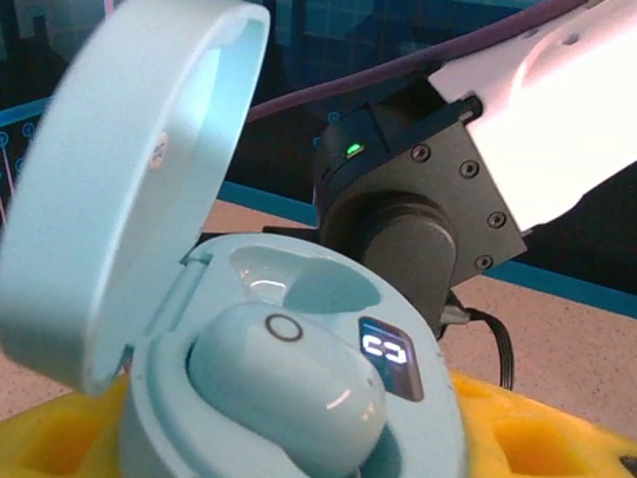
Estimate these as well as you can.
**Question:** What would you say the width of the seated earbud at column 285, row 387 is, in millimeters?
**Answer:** 13 mm

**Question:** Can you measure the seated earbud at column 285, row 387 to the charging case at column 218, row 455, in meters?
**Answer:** 0.009 m

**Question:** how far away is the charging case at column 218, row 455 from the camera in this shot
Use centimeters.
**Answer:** 4.6 cm

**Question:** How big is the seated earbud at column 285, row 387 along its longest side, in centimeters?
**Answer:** 2.0 cm

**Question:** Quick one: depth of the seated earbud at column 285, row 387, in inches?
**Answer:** 2.0 in

